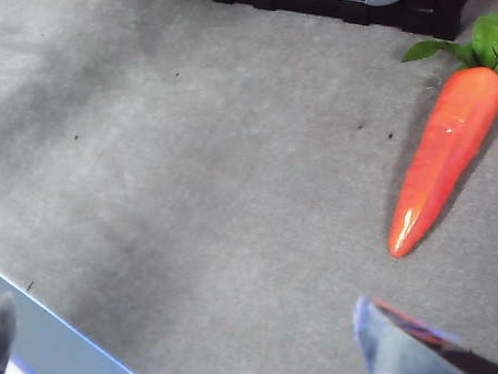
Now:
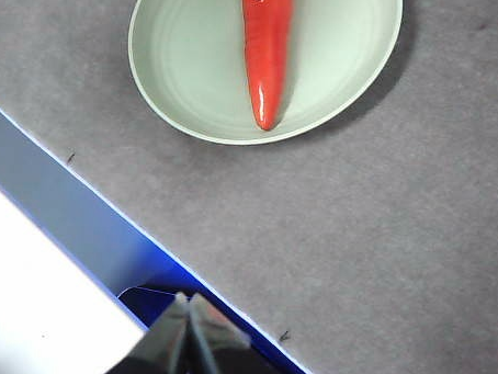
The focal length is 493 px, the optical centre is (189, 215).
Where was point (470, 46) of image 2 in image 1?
[351, 144]
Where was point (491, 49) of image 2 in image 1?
[370, 144]
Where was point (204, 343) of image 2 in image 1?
on the gripper
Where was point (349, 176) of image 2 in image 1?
[265, 269]
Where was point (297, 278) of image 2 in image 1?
[230, 371]
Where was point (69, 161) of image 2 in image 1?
[29, 289]
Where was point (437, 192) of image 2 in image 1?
[340, 274]
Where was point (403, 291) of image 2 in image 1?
[323, 371]
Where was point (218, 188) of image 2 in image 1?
[156, 295]
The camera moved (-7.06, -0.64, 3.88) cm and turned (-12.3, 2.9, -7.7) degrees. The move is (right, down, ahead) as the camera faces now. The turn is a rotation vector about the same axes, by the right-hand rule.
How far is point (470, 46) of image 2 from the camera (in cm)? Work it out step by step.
Match in image 1: (351, 144)
Lens distortion: small
With the camera's turn undone = (351, 144) rotated by (12.3, -2.9, 7.7) degrees = (347, 55)
Disparity in x = 347 − 470 = -123 px
Pixels from centre = 347 − 189 = 158 px
Depth = (focal length × move right − pixels from centre × move ahead) / disparity = (493 × (-7.06) − 158 × 3.88) / (-123) = (-3480.58 − 613.04) / (-123) = -4093.62 / (-123) = 33.3 cm
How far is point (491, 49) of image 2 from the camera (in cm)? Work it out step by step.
Match in image 1: (370, 144)
Lens distortion: small
With the camera's turn undone = (370, 144) rotated by (12.3, -2.9, 7.7) degrees = (366, 58)
Disparity in x = 366 − 491 = -125 px
Pixels from centre = 366 − 189 = 177 px
Depth = (focal length × move right − pixels from centre × move ahead) / disparity = (493 × (-7.06) − 177 × 3.88) / (-125) = (-3480.58 − 686.76) / (-125) = -4167.34 / (-125) = 33.3 cm
